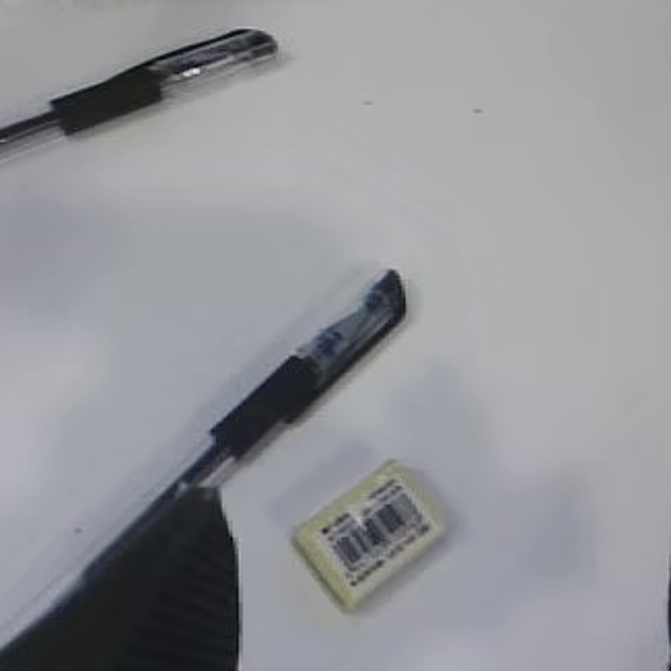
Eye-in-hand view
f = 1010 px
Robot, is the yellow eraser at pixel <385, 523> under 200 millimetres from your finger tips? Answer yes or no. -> yes
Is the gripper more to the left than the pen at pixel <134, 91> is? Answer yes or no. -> no
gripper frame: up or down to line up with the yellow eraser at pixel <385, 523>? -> In gripper coordinates, the vertical direction toward the yellow eraser at pixel <385, 523> is down.
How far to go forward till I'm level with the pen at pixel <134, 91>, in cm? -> The forward offset of the pen at pixel <134, 91> from the gripper's fingertips along the approach axis is 19.4 centimetres.
